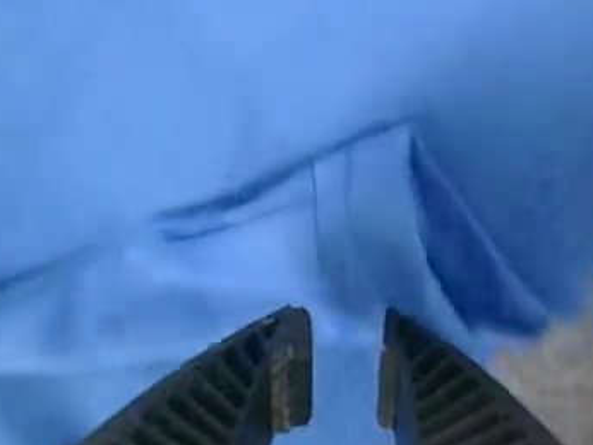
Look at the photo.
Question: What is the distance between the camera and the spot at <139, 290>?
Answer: Around 0.163 m

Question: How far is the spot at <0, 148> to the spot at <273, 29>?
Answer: Around 0.061 m

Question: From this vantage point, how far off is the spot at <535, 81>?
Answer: Around 0.150 m

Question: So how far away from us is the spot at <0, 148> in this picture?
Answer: Around 0.163 m

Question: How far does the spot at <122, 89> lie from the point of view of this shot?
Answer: Around 0.159 m

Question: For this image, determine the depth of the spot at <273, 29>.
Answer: Around 0.153 m

